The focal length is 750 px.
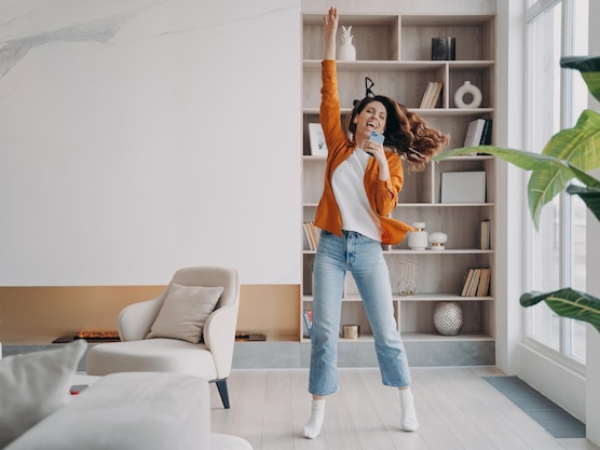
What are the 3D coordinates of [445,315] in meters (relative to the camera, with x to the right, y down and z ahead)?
(1.04, 0.65, 5.34)

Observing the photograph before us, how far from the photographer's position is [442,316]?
5.35m

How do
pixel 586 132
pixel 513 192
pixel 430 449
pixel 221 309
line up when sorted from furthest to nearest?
1. pixel 513 192
2. pixel 221 309
3. pixel 430 449
4. pixel 586 132

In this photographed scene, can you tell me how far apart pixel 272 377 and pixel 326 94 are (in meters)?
2.07

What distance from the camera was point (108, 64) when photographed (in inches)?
200

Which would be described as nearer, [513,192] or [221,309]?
[221,309]

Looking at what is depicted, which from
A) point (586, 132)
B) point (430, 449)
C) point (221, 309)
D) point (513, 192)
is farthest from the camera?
point (513, 192)

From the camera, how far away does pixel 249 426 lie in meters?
3.84

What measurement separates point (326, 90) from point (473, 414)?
6.20ft

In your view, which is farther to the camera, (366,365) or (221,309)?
(366,365)

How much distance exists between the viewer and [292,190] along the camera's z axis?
5.09 metres

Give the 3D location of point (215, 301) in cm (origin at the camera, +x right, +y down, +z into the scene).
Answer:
(-48, 43, 422)

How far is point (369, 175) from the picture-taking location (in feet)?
12.3

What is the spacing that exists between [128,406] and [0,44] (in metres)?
4.41

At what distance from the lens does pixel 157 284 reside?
5.13m

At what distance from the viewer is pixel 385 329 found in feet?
12.1

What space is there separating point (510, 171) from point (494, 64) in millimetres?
832

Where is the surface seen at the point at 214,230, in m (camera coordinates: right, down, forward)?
(-0.58, 0.04, 5.10)

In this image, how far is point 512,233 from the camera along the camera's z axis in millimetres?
5002

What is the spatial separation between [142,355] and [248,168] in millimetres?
1781

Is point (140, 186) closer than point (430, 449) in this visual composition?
No

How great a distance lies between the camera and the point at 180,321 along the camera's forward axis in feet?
13.6

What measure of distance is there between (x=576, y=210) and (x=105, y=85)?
3.13m
